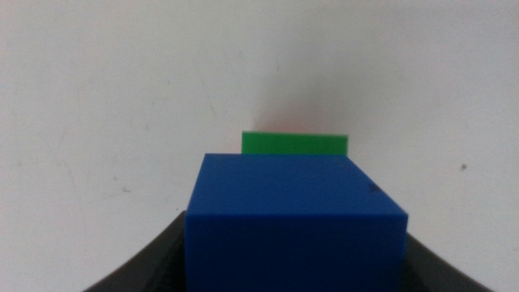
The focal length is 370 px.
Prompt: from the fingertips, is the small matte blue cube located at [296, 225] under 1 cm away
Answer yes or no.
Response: no

